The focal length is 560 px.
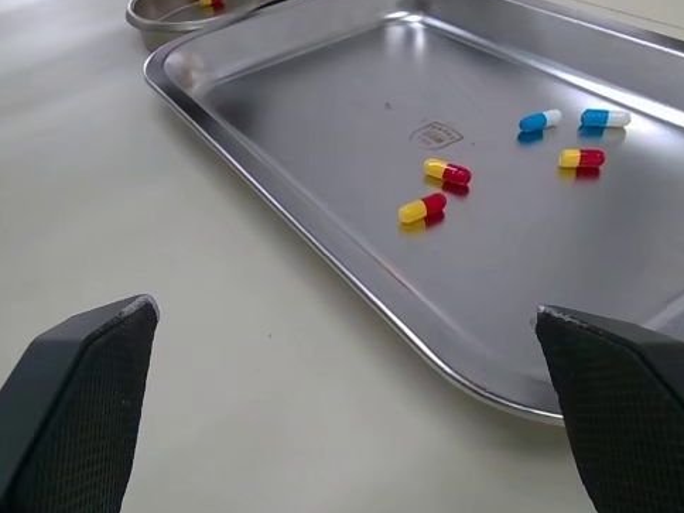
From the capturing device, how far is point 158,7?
16.36 inches

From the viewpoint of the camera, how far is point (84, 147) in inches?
11.61

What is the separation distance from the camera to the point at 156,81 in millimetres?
291

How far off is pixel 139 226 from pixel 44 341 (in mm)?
174

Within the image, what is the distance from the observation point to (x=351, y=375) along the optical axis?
170mm

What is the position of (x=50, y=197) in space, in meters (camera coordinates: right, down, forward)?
(-0.142, -0.029, 0.262)

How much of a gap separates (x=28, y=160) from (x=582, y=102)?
288mm

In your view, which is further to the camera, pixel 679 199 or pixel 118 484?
pixel 679 199

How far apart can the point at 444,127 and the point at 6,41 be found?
0.373 metres

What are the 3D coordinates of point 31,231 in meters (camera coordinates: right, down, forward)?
(-0.141, -0.012, 0.243)

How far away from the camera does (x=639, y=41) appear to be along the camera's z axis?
0.269 metres

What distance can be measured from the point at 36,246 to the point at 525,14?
0.279 m

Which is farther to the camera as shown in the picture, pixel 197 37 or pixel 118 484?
pixel 197 37

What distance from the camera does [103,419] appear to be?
0.235ft

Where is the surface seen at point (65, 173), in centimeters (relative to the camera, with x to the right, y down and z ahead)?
(-14.2, -4.3, 27.8)

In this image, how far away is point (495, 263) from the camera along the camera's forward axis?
0.200 meters

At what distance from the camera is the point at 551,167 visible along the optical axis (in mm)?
241

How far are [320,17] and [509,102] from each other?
13.8 centimetres

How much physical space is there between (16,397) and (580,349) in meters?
0.081

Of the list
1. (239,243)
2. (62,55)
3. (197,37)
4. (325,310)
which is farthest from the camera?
(62,55)

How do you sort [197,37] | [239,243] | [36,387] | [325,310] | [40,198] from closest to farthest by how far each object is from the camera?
[36,387] < [325,310] < [239,243] < [40,198] < [197,37]

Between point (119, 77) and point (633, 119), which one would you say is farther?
point (119, 77)

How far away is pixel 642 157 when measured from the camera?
240 mm
